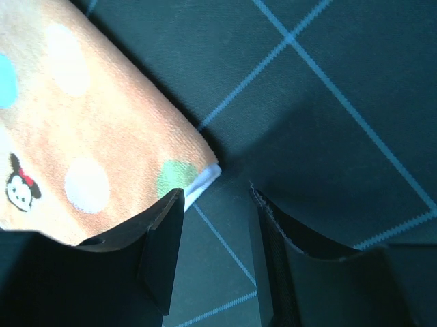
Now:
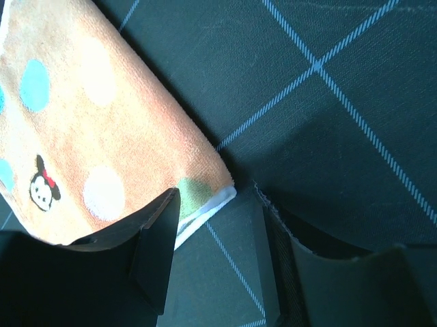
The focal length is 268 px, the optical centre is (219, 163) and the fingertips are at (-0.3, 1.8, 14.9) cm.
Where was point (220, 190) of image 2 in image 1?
[205, 169]
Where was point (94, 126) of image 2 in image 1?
[70, 117]
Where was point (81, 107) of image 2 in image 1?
[54, 99]
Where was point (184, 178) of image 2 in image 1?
[168, 161]
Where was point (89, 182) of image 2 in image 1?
[69, 175]
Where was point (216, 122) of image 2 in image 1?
[195, 102]
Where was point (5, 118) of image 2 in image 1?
out of view
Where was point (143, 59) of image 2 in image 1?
[115, 43]
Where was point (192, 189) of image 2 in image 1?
[177, 170]
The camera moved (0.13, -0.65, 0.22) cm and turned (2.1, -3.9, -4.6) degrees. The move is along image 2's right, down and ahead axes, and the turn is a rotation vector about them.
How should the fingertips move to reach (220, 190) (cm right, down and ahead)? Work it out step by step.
In image 1: (205, 169)
Lens distortion: small
Without the rotation = (205, 169) rotated by (-2.1, 3.9, 4.6) degrees = (222, 178)
Shift in y = 178 - 190 = -12 px
Pixels from centre = 178 - 163 = 15 px
Depth = (focal length × move down - pixels from centre × move ahead) / shift = (268 × (-0.65) - 15 × 0.22) / (-12) = (-174.2 - 3.3) / (-12) = -177.5 / (-12) = 14.8 cm
Right of the camera = (x - centre x) × depth / focal length = (220 - 219) × 14.8 / 268 = 0.1 cm
Down from the camera = (y - centre y) × depth / focal length = (190 - 163) × 14.8 / 268 = 1.5 cm
Offset = (right, down, depth) - fingertips = (0.1, 1.5, 14.8) - (-0.3, 1.8, 14.9) = (0.4, -0.3, -0.1) cm
Between the fingers? yes
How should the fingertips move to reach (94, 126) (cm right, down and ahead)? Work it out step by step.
In image 1: (70, 117)
Lens distortion: small
Without the rotation = (70, 117) rotated by (-2.1, 3.9, 4.6) degrees = (97, 118)
Shift in y = 118 - 126 = -8 px, too small to triangulate
Estimated depth ≈ 20.4 cm
Right of the camera = (x - centre x) × depth / focal length = (94 - 219) × 20.4 / 268 = -9.5 cm
Down from the camera = (y - centre y) × depth / focal length = (126 - 163) × 20.4 / 268 = -2.8 cm
Offset = (right, down, depth) - fingertips = (-9.5, -2.8, 20.4) - (-0.3, 1.8, 14.9) = (-9.2, -4.6, 5.5) cm
Between the fingers? no
